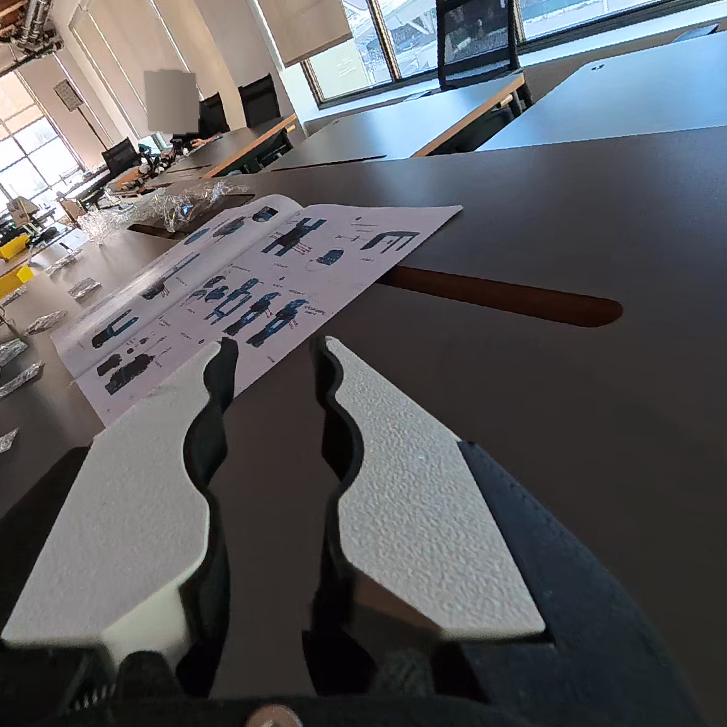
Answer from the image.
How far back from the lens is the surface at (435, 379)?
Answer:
~247 mm
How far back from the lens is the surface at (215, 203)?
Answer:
~744 mm
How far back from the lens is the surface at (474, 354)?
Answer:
~250 mm
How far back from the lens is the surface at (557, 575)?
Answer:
~75 mm
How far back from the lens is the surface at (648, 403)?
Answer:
~195 mm
